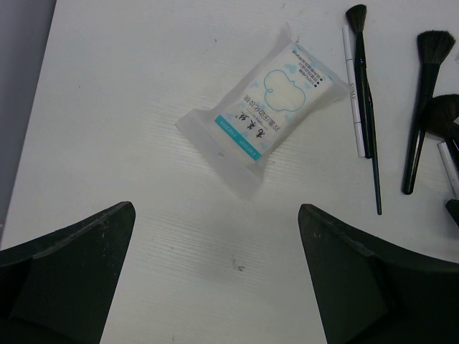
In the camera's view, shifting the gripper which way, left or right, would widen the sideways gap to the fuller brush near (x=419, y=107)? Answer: left
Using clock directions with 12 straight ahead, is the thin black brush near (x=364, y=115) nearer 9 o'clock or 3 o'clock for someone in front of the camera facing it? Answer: 9 o'clock
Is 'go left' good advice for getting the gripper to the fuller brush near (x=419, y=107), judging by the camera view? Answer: no
